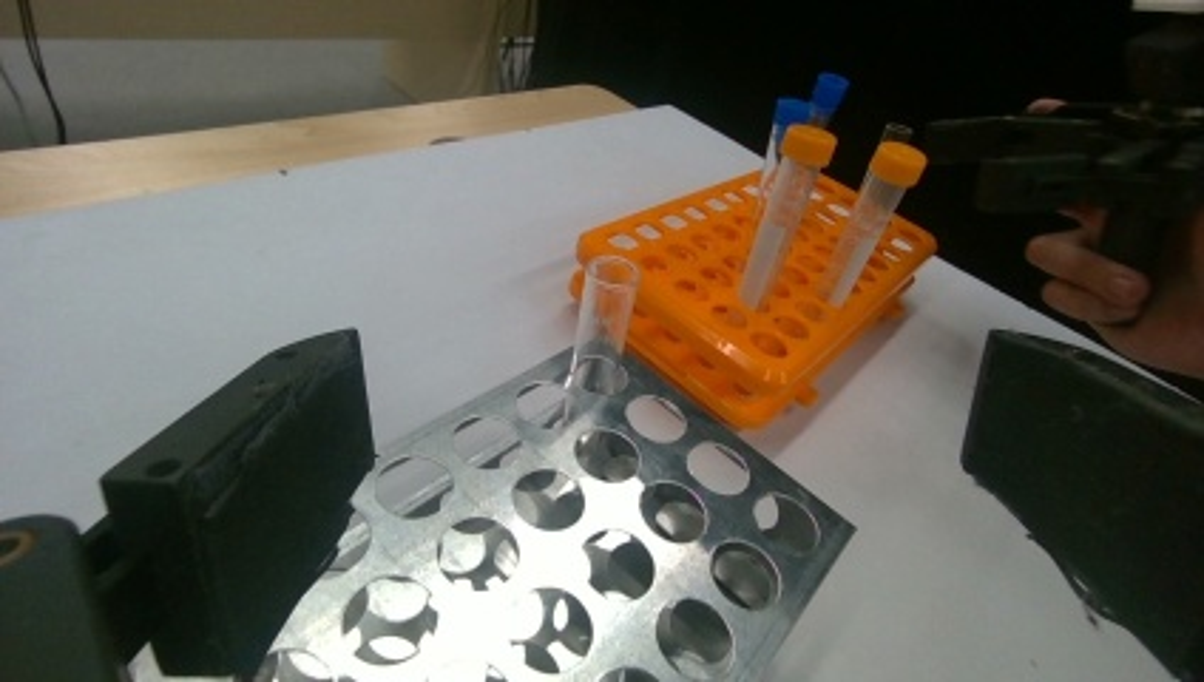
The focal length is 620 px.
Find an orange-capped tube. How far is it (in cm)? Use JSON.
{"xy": [807, 146], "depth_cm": 24.8}
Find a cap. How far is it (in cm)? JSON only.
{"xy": [895, 163], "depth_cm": 26.1}
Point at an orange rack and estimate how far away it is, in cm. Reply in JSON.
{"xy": [742, 356], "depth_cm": 26.4}
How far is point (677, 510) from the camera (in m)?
0.172
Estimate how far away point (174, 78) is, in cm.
176.8
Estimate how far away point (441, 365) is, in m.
0.284
